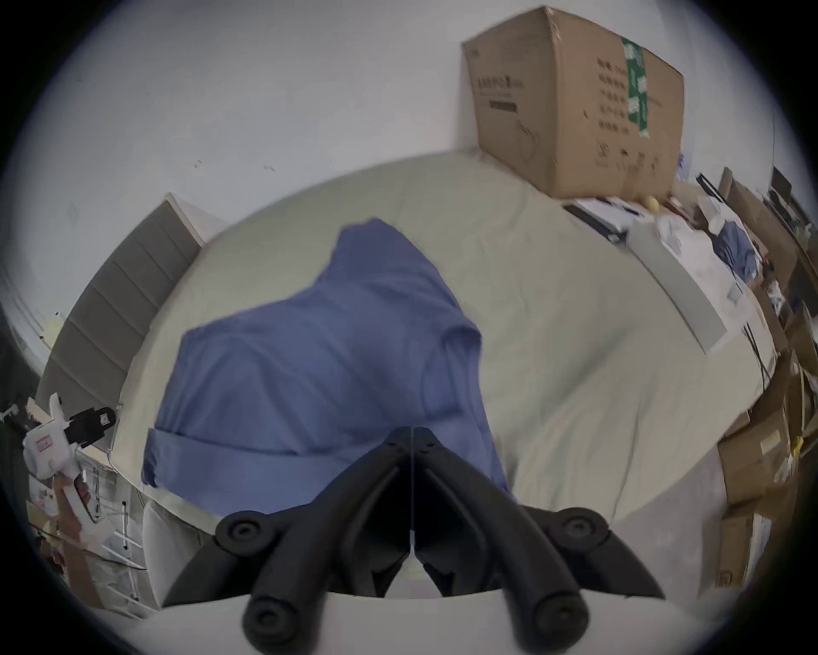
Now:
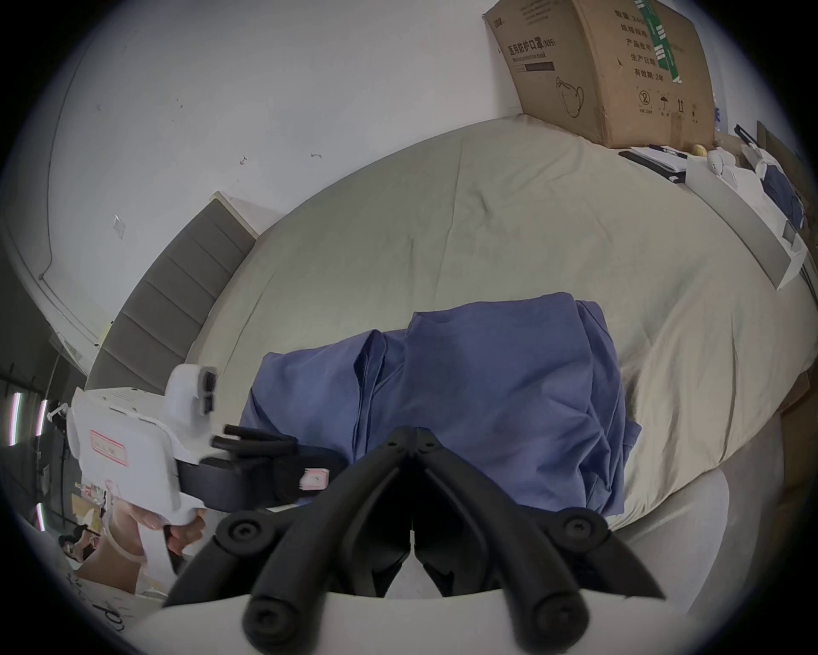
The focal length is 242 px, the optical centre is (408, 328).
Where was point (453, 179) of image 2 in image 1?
[391, 222]
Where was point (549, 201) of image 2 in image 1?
[477, 262]
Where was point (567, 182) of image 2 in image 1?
[500, 240]
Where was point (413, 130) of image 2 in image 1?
[367, 153]
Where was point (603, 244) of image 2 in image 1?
[519, 316]
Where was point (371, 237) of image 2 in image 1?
[306, 278]
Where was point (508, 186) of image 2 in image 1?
[441, 239]
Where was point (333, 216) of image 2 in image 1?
[275, 242]
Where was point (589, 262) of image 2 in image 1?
[500, 336]
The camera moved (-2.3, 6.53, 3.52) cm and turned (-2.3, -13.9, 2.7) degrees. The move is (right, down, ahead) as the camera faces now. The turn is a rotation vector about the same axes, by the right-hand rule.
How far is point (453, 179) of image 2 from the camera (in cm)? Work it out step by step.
Match in image 1: (391, 222)
Lens distortion: too large to triangulate
Depth ≈ 45.0 cm
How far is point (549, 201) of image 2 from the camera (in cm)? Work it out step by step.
Match in image 1: (477, 262)
Lens distortion: too large to triangulate
Depth ≈ 29.3 cm
